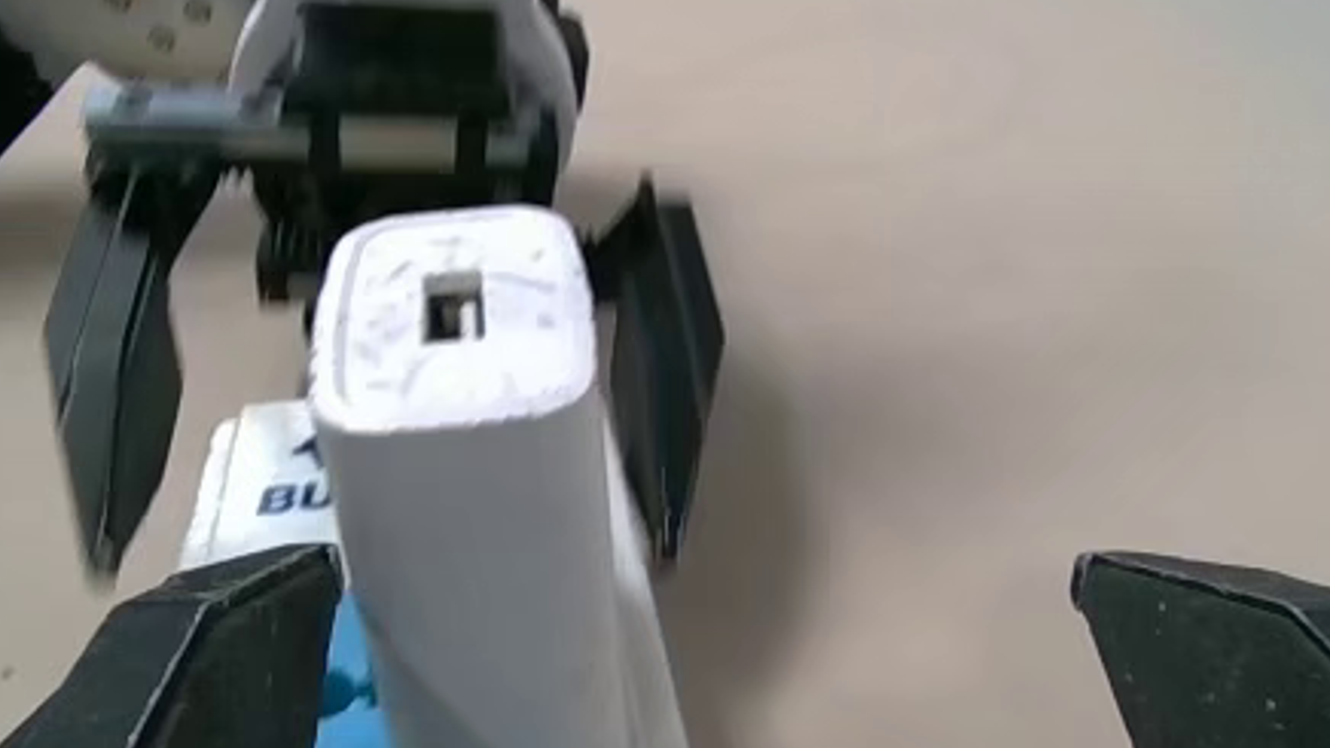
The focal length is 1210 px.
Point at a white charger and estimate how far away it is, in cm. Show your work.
Pixel: (456, 404)
Opposite edges: (343, 527), (607, 502)
Size in pixels = sqrt((607 - 343)^2 + (527 - 502)^2) = 265 px
Actual size ≈ 2.3 cm
Depth = focal length * actual size / size in pixels = 1210 * 2.3 / 265 = 10.5 cm
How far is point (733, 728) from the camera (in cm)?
16.6
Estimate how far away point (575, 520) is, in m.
0.105
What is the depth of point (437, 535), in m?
0.101
